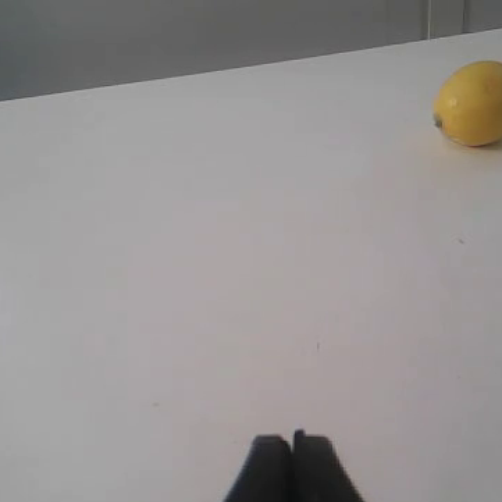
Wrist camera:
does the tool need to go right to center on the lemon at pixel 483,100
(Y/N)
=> Y
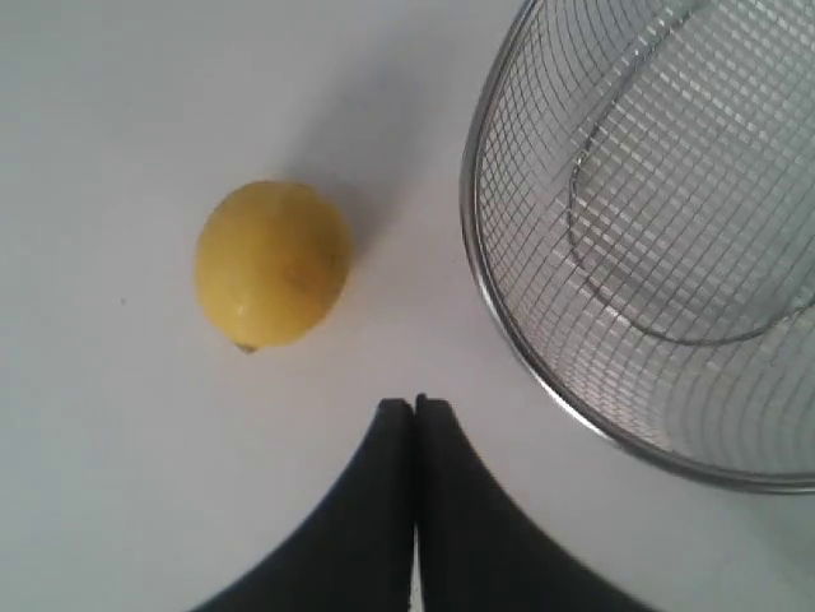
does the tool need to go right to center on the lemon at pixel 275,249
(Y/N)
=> N
